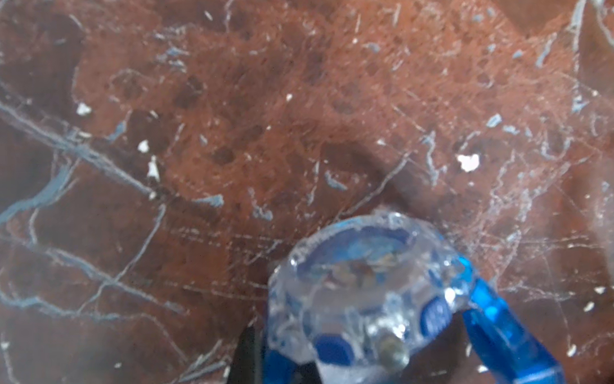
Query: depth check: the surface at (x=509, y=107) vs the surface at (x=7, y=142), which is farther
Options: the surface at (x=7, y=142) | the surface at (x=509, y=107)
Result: the surface at (x=509, y=107)
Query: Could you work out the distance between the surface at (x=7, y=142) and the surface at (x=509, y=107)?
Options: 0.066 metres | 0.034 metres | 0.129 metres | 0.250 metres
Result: 0.129 metres
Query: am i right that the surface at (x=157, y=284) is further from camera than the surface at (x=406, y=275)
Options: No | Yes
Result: Yes
